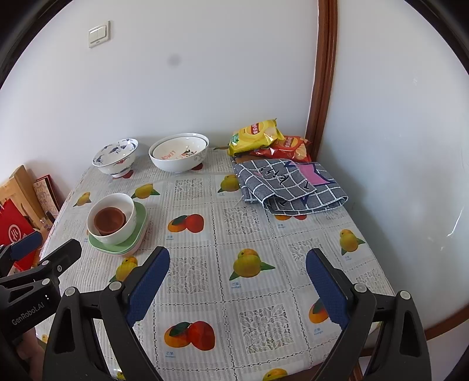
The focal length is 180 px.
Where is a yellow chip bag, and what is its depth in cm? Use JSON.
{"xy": [258, 135], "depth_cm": 54.0}
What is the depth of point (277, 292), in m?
0.29
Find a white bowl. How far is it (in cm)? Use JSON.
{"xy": [110, 155], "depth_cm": 53.8}
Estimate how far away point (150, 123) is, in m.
0.57
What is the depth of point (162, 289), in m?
0.28
